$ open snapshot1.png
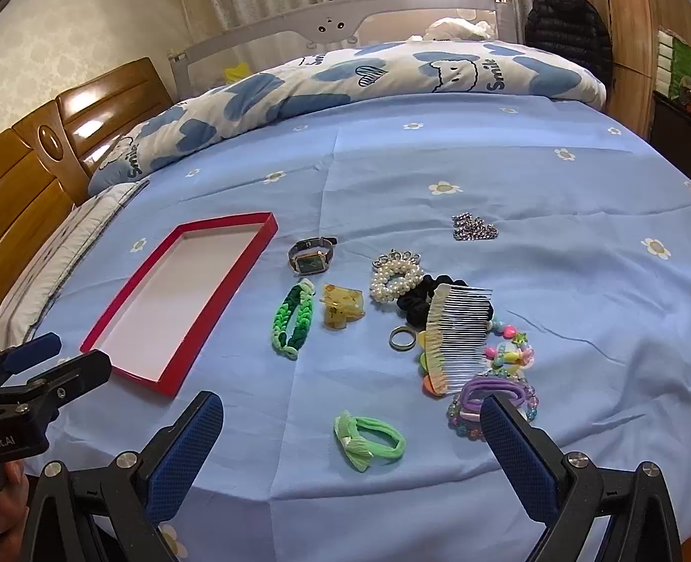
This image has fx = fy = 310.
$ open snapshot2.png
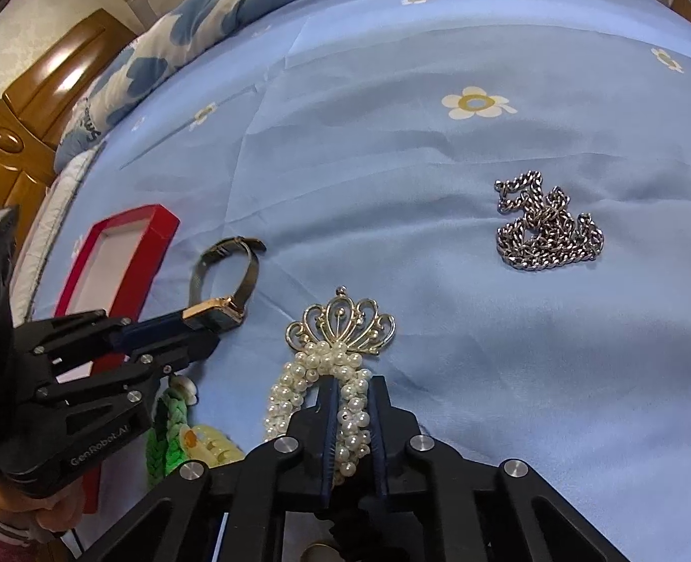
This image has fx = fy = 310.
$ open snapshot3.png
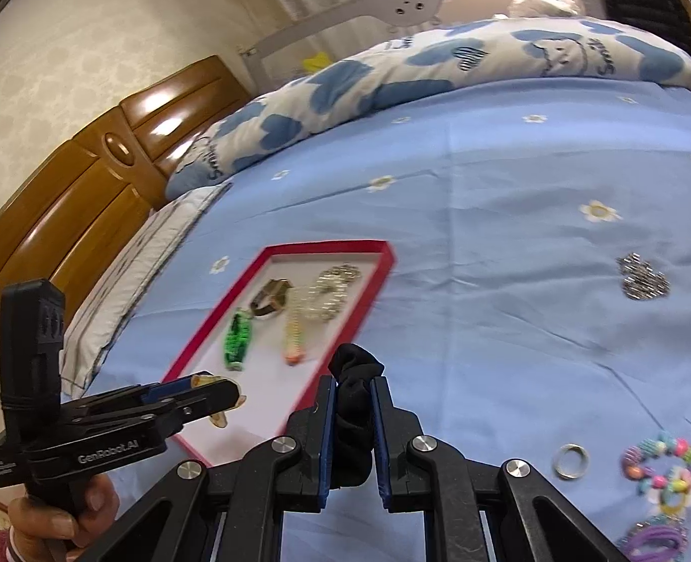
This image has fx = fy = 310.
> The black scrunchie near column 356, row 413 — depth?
119 mm.
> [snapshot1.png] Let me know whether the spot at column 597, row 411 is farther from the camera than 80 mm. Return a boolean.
True
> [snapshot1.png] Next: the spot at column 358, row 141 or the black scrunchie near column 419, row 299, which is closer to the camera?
The black scrunchie near column 419, row 299.
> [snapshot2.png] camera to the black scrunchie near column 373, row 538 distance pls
89 mm.
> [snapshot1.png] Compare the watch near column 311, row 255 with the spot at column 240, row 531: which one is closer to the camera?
The spot at column 240, row 531.
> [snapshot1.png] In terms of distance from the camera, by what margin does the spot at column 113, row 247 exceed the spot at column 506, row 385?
390 mm.
